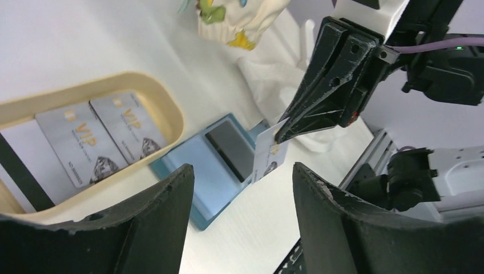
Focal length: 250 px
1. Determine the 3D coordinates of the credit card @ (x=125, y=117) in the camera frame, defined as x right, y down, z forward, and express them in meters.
[-0.142, -0.024, 0.290]
